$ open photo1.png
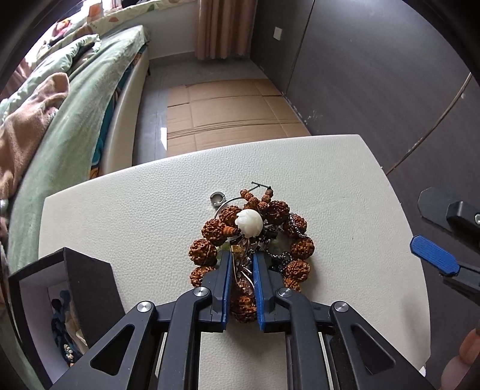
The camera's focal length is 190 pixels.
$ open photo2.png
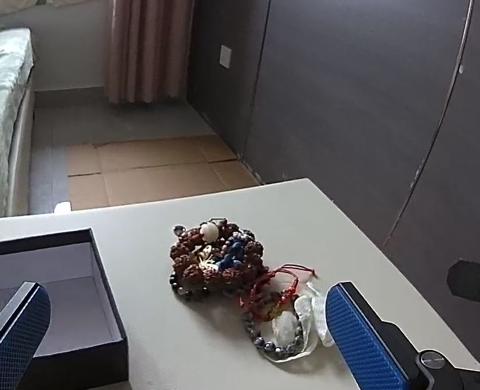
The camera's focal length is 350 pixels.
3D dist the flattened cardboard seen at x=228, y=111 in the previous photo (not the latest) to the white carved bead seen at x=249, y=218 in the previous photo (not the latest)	876mm
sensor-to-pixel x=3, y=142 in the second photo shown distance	560mm
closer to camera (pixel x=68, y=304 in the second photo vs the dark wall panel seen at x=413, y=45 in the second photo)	pixel x=68, y=304 in the second photo
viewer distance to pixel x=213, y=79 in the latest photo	1547mm
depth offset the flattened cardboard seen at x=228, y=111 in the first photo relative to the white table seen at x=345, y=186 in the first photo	666mm
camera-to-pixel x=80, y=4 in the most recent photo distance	1358mm
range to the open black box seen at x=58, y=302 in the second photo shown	259mm
